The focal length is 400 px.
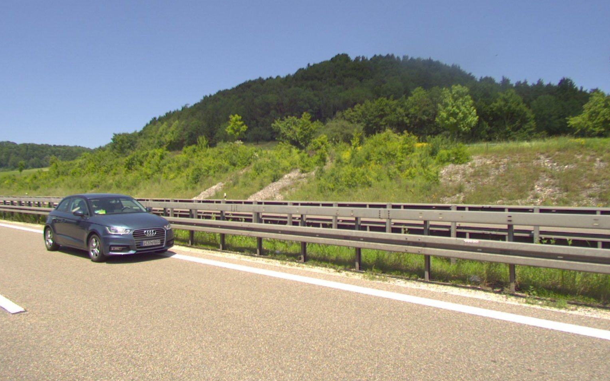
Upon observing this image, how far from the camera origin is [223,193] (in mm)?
44995

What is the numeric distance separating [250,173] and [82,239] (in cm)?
3893

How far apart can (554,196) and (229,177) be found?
3529cm

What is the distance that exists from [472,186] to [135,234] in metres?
27.2

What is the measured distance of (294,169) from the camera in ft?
152

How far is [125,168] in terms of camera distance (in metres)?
69.3

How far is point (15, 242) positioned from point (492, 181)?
29065mm

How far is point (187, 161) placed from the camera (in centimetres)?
5968

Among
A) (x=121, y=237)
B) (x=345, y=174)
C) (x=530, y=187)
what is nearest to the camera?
(x=121, y=237)

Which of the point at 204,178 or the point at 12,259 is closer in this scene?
the point at 12,259

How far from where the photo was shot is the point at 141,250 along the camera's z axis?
846 centimetres

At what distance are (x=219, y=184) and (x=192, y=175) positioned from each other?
503 centimetres

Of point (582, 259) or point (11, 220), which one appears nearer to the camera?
point (582, 259)

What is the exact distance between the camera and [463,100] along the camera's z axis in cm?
3847

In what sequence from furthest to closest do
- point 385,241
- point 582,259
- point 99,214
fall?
point 99,214, point 385,241, point 582,259

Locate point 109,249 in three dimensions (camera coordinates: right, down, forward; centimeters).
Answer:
(-409, 120, 810)

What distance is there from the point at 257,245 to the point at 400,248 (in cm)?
440

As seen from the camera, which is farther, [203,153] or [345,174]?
[203,153]

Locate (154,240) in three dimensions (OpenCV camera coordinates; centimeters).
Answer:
(-337, 108, 871)

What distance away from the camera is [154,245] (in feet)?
28.5

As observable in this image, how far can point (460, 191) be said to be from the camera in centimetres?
2991

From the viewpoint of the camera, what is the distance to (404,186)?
32908mm

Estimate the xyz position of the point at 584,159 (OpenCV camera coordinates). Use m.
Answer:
(19.33, -2.12, 29.33)
